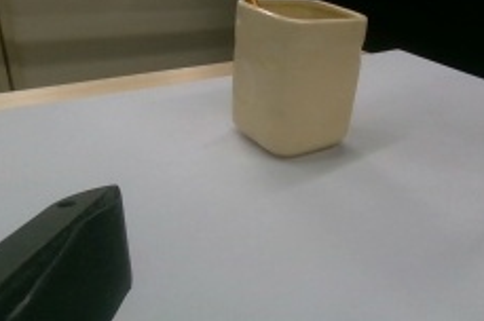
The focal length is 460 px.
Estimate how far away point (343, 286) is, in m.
0.251
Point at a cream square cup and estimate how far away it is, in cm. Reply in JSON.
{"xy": [299, 34], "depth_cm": 31.5}
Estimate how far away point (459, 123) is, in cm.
48.6
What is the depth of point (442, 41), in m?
1.163
